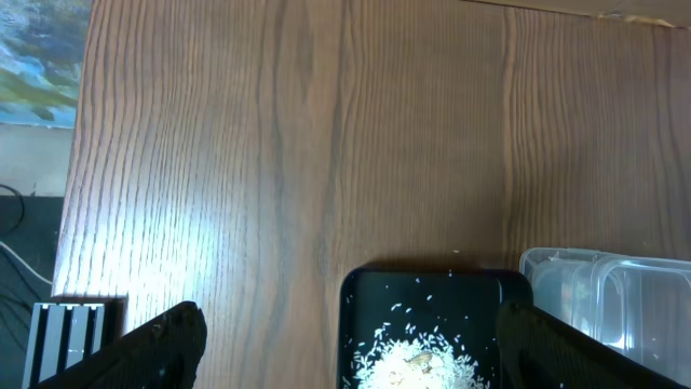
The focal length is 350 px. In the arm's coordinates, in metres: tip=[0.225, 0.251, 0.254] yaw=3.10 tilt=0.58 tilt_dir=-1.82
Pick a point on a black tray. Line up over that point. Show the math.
Black tray: at (469, 295)
Going straight down, the gripper lands at: (309, 257)
Error right in the image ≈ 0.168 m
Error up in the image ≈ -0.040 m
Image right, in the arm's axes = (cos(yaw), sin(yaw)) = (cos(3.10), sin(3.10)) = (-0.999, 0.042)
Image up, in the arm's axes = (-sin(yaw), cos(yaw)) = (-0.042, -0.999)
Move = error right · image right + error up · image up = 0.168 · (-0.999, 0.042) + (-0.040) · (-0.042, -0.999) = (-0.166, 0.047) m
Goal = tip + move = (0.225, 0.251) + (-0.166, 0.047) = (0.059, 0.298) m
Length of the move = √((-0.166)² + 0.047²) = 0.173 m
Already lined up (within 0.02 m)? 0.173 ≥ 0.02, so no
